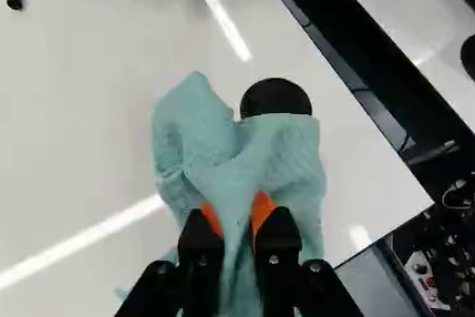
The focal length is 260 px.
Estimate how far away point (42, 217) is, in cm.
29.7
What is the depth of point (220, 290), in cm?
11.9
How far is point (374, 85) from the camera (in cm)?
39.7
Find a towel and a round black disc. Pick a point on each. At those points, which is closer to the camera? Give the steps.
Towel: at (203, 151), depth ~ 15.2 cm
Round black disc: at (275, 99), depth ~ 33.3 cm
Depths: 15.2 < 33.3
Closer to the camera: towel
